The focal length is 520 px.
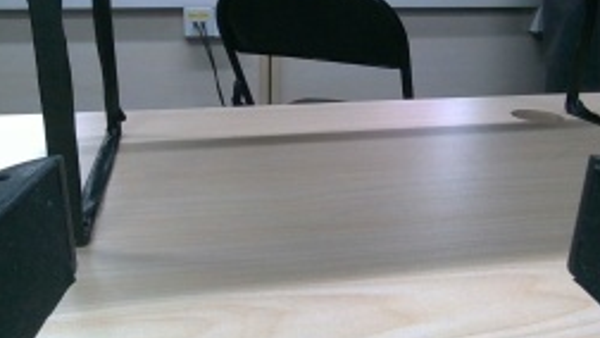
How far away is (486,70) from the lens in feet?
5.85

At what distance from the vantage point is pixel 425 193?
1.202 feet

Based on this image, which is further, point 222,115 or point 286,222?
point 222,115

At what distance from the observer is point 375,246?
30.2 centimetres

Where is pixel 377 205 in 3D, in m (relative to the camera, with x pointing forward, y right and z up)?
(0.350, 0.051, -0.024)

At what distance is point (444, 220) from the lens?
33.3cm

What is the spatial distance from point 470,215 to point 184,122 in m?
0.29

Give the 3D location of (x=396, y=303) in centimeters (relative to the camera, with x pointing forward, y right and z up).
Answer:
(25.6, 4.6, -6.4)

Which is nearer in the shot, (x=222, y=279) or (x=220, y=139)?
(x=222, y=279)

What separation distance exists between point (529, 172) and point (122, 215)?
0.30 metres

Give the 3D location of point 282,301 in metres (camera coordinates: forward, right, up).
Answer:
(0.254, -0.009, -0.064)

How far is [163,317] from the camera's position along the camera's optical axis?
0.791 ft

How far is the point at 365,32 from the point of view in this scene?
102.4 cm

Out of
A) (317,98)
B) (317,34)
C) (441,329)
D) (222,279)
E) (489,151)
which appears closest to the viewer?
(441,329)

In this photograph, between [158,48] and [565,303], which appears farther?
[158,48]

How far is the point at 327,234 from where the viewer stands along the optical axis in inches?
12.36

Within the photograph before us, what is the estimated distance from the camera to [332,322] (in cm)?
24.1

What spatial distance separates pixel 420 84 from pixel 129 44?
3.090ft

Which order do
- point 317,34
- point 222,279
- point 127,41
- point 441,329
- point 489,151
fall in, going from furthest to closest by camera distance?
point 127,41, point 317,34, point 489,151, point 222,279, point 441,329

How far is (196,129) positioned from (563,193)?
1.016 feet

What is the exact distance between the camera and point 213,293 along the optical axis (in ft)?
0.85

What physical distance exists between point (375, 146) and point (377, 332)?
0.23 metres

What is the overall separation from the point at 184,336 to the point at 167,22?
137.8 cm
